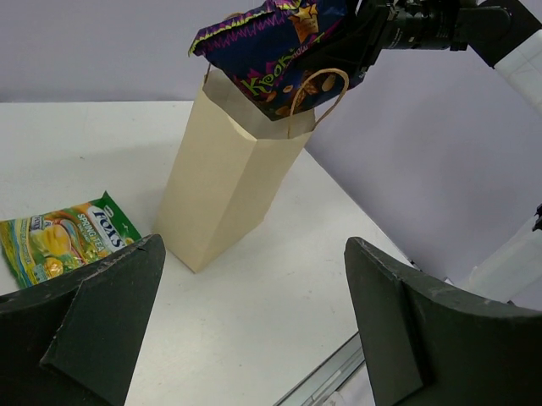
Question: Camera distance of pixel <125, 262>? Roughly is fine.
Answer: The depth of pixel <125, 262> is 0.11 meters.

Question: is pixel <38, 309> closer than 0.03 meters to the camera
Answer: no

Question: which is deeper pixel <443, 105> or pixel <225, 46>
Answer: From the camera's viewpoint, the farther of pixel <443, 105> and pixel <225, 46> is pixel <443, 105>.

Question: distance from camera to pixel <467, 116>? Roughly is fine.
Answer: The range from the camera to pixel <467, 116> is 0.72 meters.

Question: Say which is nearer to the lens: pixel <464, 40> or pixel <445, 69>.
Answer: Looking at pixel <464, 40> and pixel <445, 69>, what sits nearer the lens is pixel <464, 40>.

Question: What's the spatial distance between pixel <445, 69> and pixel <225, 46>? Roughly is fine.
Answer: A straight line from pixel <445, 69> to pixel <225, 46> would be 0.58 meters long.

